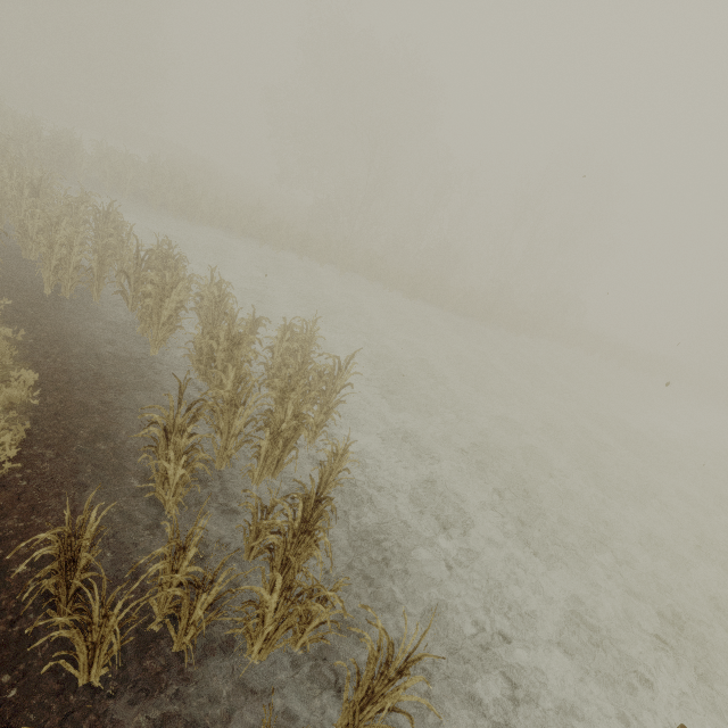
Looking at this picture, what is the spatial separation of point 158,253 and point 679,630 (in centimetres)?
1515

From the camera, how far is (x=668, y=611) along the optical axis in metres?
7.83

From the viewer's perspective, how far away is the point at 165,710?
3555mm

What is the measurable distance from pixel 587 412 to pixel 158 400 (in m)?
18.4

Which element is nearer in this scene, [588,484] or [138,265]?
[138,265]

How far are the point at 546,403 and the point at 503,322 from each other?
1207 cm

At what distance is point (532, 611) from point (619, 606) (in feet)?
8.11

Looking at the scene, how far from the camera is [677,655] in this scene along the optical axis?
6.85 m

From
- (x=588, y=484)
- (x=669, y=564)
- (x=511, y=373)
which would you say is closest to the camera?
(x=669, y=564)

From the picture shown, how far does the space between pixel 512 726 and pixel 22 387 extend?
8657 mm

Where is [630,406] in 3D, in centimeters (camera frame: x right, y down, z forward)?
(1616, 258, 2205)

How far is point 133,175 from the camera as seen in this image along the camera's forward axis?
20406 mm

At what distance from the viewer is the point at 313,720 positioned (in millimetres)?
3934

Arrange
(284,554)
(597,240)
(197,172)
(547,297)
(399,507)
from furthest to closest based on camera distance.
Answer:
(597,240) → (547,297) → (197,172) → (399,507) → (284,554)

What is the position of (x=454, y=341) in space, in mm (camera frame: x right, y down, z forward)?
(4856, -1191, 19547)

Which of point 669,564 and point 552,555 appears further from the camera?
point 669,564

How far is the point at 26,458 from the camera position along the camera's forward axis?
5.13m

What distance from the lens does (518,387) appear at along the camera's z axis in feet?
55.9

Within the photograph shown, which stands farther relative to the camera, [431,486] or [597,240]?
[597,240]

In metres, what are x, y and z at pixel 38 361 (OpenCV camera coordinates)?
(-6.10, -0.05, 6.82)
